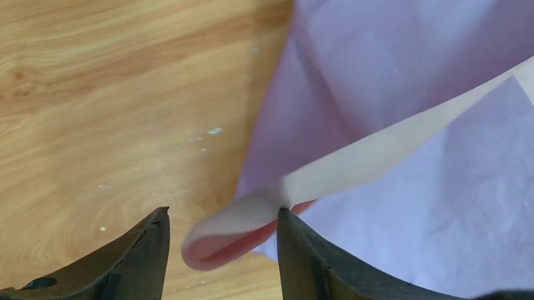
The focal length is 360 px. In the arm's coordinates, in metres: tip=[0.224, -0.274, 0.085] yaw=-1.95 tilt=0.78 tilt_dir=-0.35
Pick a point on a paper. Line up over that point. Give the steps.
Paper: pixel (403, 38)
Going straight down, the gripper lands at: (222, 209)
Offset right in the picture ≈ 0.102 m
Offset up in the picture ≈ 0.091 m
Picture right, in the arm's axes = (cos(yaw), sin(yaw)) = (cos(-1.95), sin(-1.95)) = (-0.370, -0.929)
Picture up, in the arm's axes = (-sin(yaw), cos(yaw)) = (0.929, -0.370)
Move = offset right × picture right + offset up × picture up = 0.102 × (-0.370, -0.929) + 0.091 × (0.929, -0.370) = (0.047, -0.128) m
New position = tip + move = (0.224, -0.274) + (0.047, -0.128) = (0.271, -0.402) m
Distance to move = √(0.047² + (-0.128)²) = 0.136 m
Lined up to begin with (within 0.02 m)? 0.136 ≥ 0.02, so no
